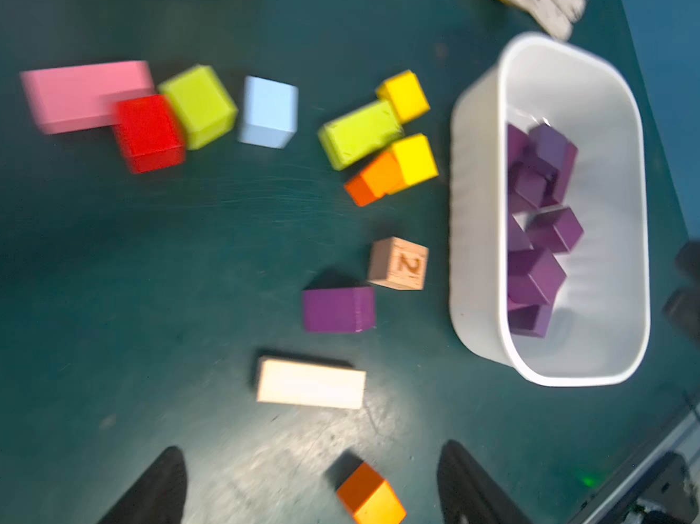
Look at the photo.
How far ahead of the fingertips, along the approach axis, is the red cube at 151,141? 5.5 inches
To get the tool pointing straight at the red cube at 151,141, which way do I go and by how much? Left by 3.5 inches / up by 2.0 inches
how much to nudge the hand left or right for the purple oblong brick at 537,275 Right by 6.7 inches
